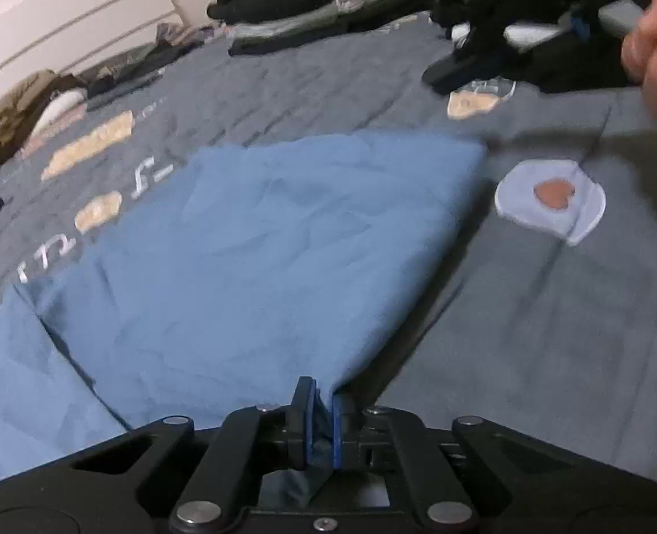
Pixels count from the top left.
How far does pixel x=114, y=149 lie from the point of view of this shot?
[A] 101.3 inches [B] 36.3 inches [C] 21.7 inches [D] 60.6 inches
C
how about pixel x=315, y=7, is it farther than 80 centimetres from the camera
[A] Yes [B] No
B
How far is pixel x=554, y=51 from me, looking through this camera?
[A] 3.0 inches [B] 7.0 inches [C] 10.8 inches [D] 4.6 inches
B
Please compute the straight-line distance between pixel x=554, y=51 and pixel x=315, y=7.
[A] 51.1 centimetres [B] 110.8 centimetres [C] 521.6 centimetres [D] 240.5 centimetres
A
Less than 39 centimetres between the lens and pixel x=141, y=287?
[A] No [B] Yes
B
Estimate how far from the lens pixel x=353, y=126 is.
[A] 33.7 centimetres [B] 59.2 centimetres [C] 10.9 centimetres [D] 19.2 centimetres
A
